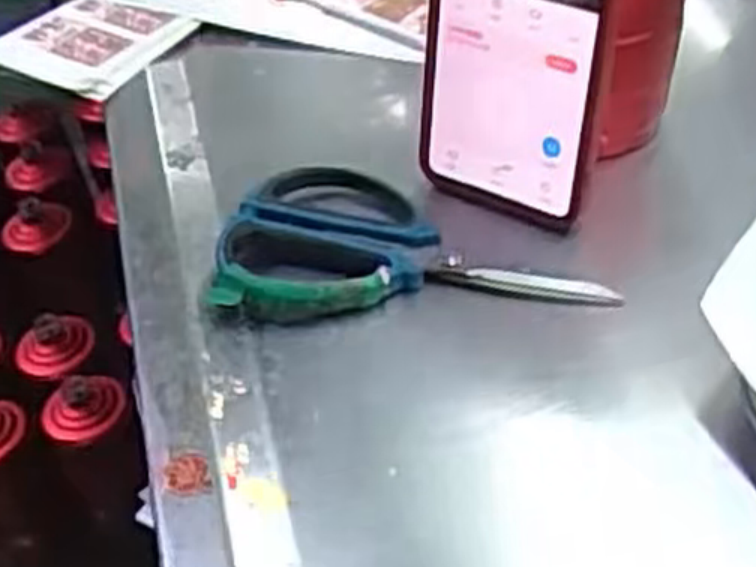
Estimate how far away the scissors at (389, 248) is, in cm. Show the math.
Edge pixels: (206, 305), (601, 284)
Actual size parallel to the image plane ≈ 16.6 cm
Size in the image = √((601 − 206)² + (305 − 284)²) = 396 px
Focal length ≈ 1120 px
Depth = focal length × actual size / size in the image = 1120 × 16.6 / 396 = 46.9 cm
